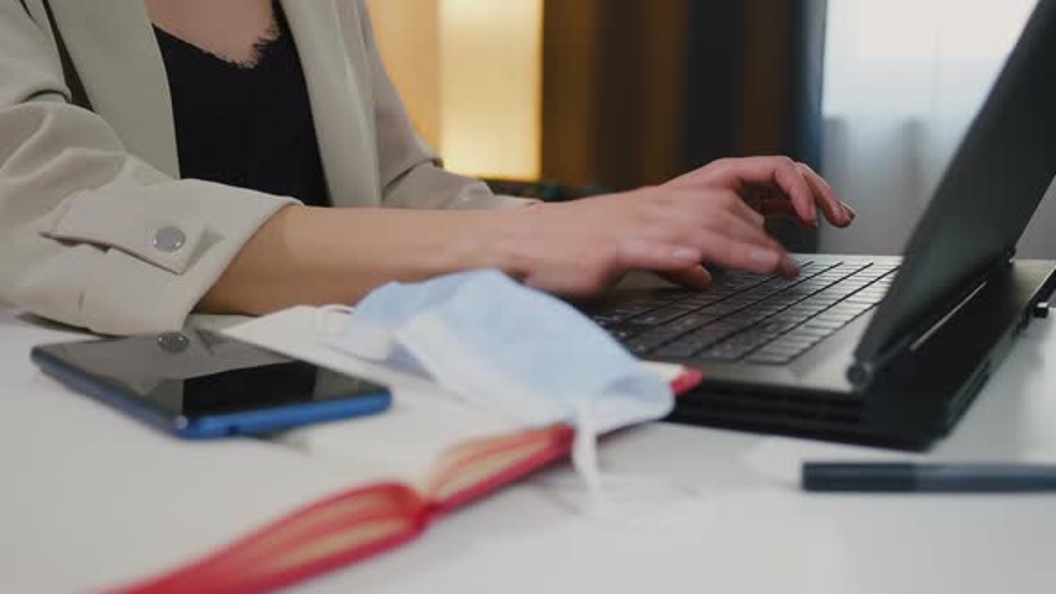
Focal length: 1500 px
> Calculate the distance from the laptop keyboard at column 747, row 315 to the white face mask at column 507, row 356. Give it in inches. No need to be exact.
8 inches.
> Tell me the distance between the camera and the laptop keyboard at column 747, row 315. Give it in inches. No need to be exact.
29 inches.
